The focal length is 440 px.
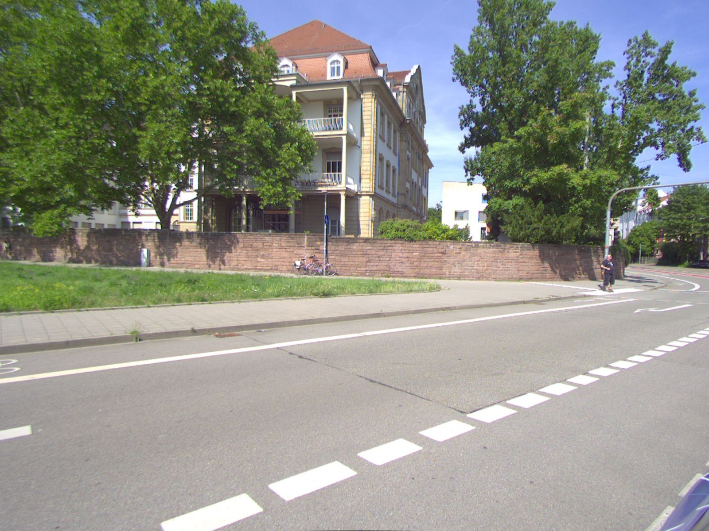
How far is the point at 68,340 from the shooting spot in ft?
23.8

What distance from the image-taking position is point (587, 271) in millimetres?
29732

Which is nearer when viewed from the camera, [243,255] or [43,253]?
[243,255]

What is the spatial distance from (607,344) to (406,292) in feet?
28.2

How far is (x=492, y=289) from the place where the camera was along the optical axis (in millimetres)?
19197

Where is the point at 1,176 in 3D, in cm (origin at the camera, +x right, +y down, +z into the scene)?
(-2300, -556, 2899)

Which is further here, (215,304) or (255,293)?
(255,293)

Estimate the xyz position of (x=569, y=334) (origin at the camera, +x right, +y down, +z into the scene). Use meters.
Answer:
(4.45, 1.37, 9.04)

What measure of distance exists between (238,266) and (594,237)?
91.1 feet

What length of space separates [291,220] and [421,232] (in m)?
14.2

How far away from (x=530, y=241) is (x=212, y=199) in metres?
28.6

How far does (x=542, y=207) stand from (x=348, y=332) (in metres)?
21.2

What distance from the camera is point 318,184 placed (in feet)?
127

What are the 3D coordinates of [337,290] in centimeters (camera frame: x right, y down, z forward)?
(-55, 81, 1460)

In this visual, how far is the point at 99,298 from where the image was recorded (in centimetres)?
1078

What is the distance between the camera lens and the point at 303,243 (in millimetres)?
25415

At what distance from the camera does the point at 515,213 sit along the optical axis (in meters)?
27.7

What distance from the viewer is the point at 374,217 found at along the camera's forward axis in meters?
37.3

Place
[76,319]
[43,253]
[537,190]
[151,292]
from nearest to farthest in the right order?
[76,319], [151,292], [537,190], [43,253]

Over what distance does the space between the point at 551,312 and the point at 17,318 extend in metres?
13.1

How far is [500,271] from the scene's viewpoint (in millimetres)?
26360

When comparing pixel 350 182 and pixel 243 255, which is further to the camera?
pixel 350 182

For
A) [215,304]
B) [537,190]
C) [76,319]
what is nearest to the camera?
[76,319]
